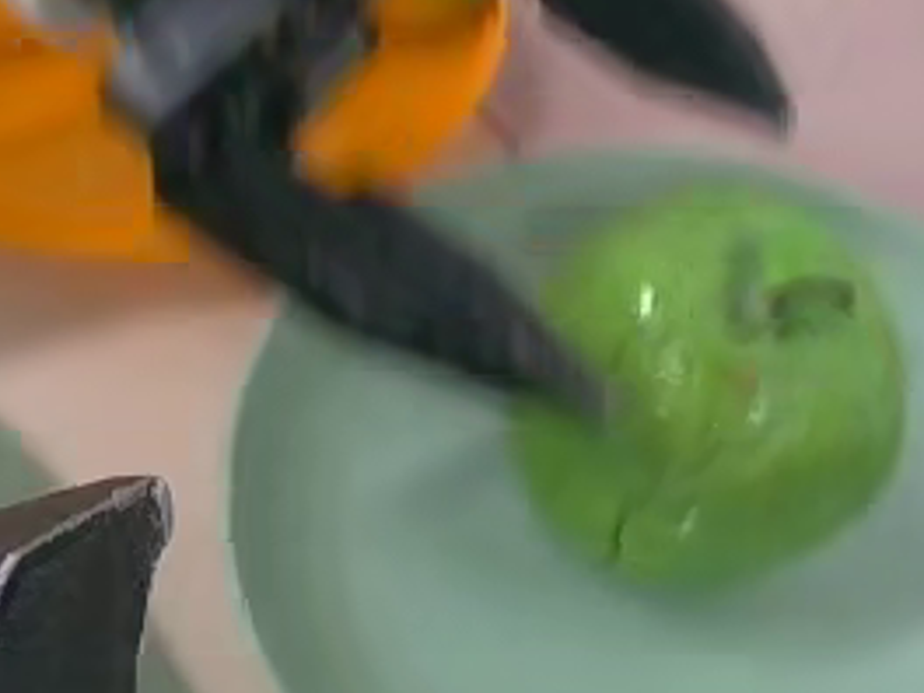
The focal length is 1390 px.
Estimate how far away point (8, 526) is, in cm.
8.1
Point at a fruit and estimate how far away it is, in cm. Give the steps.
Pixel: (740, 337)
Opposite edges: (515, 463), (889, 314)
Size in pixels = sqrt((889 - 515)^2 + (463 - 314)^2) = 403 px
True size ≈ 7.3 cm
Distance = focal length * true size / size in pixels = 1390 * 7.3 / 403 = 25.2 cm
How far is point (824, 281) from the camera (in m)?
0.243
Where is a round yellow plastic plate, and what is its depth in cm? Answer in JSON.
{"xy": [8, 155], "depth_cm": 30.6}
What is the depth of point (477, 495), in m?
0.268
